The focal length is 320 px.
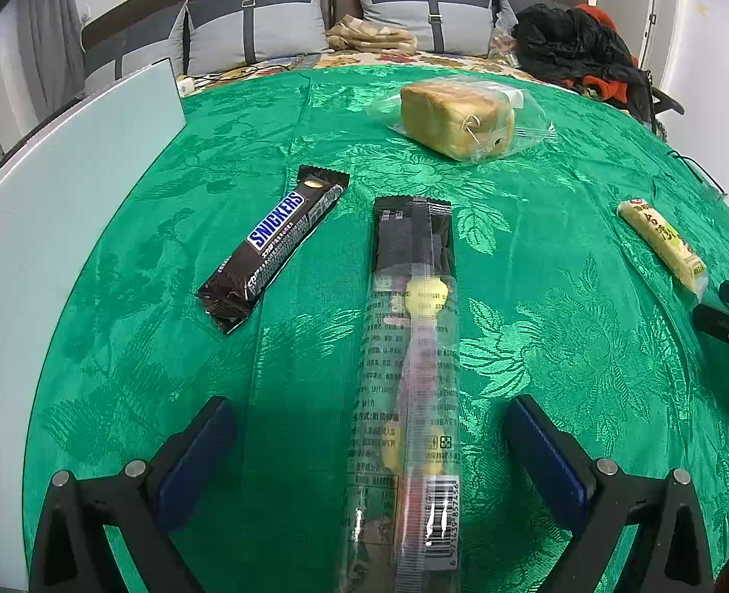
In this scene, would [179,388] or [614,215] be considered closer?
[179,388]

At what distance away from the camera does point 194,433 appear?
0.255ft

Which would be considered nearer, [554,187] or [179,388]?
[179,388]

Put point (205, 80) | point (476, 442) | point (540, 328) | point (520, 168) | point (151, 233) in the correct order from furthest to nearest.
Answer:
point (205, 80)
point (520, 168)
point (151, 233)
point (540, 328)
point (476, 442)

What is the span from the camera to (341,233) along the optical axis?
168 mm

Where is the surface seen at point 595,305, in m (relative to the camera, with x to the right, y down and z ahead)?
(0.121, 0.003, 0.135)

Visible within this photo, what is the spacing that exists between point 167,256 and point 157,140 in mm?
201

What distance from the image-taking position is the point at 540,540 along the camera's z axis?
2.94 inches

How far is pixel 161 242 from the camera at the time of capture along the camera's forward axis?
173 millimetres

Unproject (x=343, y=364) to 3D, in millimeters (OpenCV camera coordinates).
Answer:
(-8, 27, 122)

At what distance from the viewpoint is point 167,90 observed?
256 mm

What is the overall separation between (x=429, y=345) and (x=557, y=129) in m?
0.34

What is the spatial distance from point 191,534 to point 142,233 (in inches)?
7.53

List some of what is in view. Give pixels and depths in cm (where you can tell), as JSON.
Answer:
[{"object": "wrapped bread", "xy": [459, 117], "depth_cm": 18.5}, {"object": "green tablecloth", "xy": [543, 242], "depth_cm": 16.3}, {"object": "long clear-wrapped snack", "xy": [406, 417]}]

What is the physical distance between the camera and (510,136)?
20.3cm

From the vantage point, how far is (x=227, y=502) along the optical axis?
3.47 inches

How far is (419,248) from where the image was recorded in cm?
14.5

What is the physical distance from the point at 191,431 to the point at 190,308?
0.08 m
